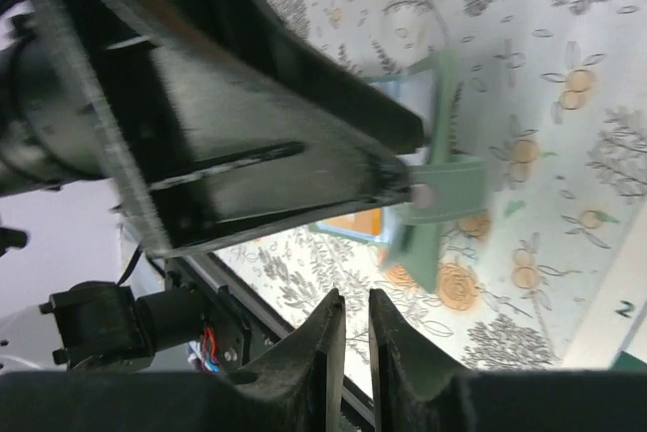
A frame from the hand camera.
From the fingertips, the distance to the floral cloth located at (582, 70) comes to 0.133 m.
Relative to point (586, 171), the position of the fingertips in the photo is lower.
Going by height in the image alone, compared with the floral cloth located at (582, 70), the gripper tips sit lower.
